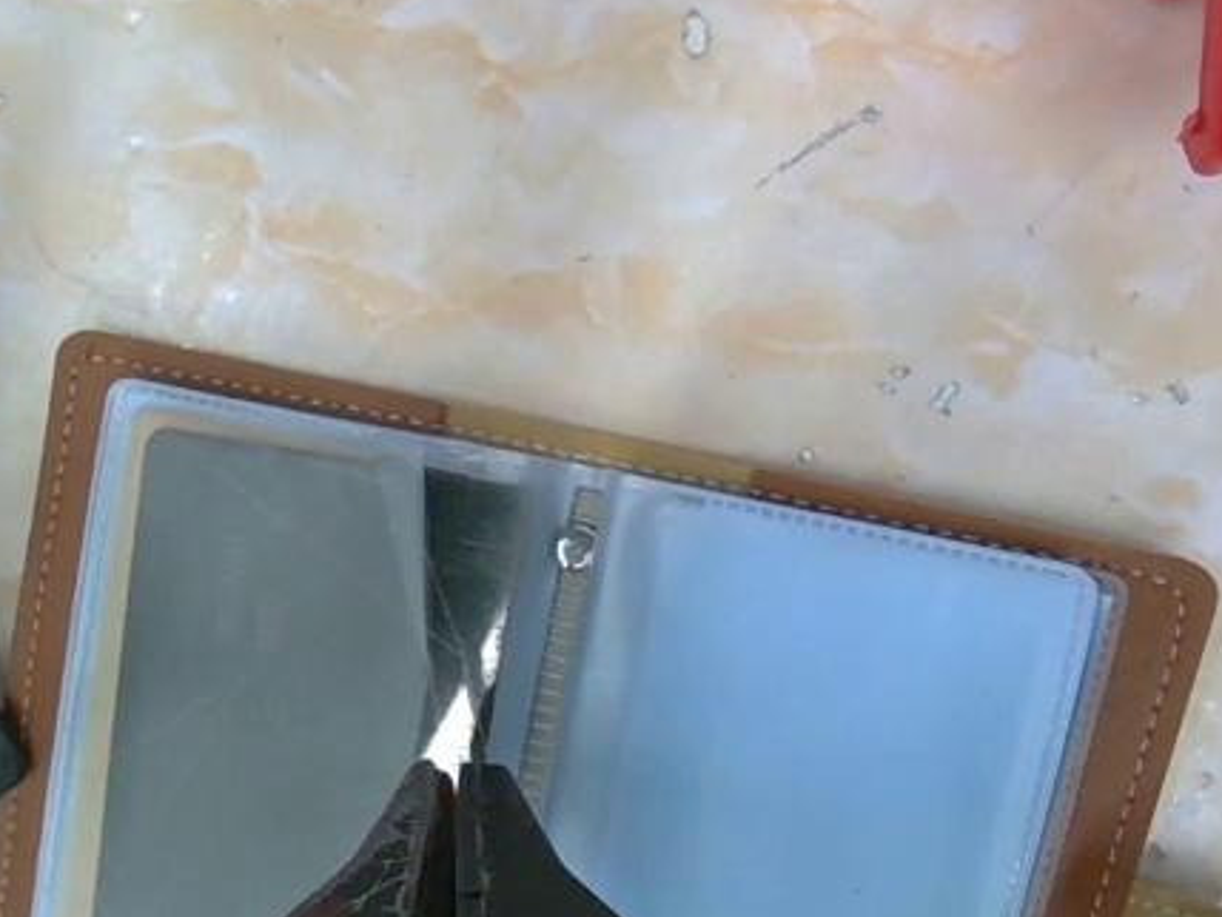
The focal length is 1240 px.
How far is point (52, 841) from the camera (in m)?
0.192
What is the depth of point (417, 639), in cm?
17.6
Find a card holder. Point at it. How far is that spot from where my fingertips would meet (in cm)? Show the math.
Where the fingertips would meet: at (463, 785), depth: about 14.9 cm
Card holder: at (836, 721), depth: about 16.7 cm
Forward = object depth - fingertip depth = 16.7 - 14.9 = 1.8 cm
Right of the fingertips: about 5.0 cm
Down from the fingertips: about -0.6 cm
Distance = sqrt(forward^2 + right^2 + down^2) = sqrt(1.8^2 + 5.0^2 + (-0.6)^2) = 5.3 cm
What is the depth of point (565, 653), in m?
0.172
